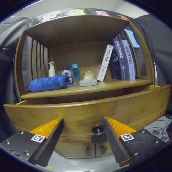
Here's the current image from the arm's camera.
What distance is the wooden drawer at pixel column 86, row 112 from the camera at?
14.1 cm
Along the viewing direction, how far away is the surface at column 36, row 67?
35.6 cm
I'm checking: the surface at column 17, row 93 further than 100 cm from the camera? Answer yes or no.
No
Could you figure out which of the white pump bottle at pixel column 51, row 69 and the rolled blue towel at pixel column 48, row 83 is farther away?
The white pump bottle
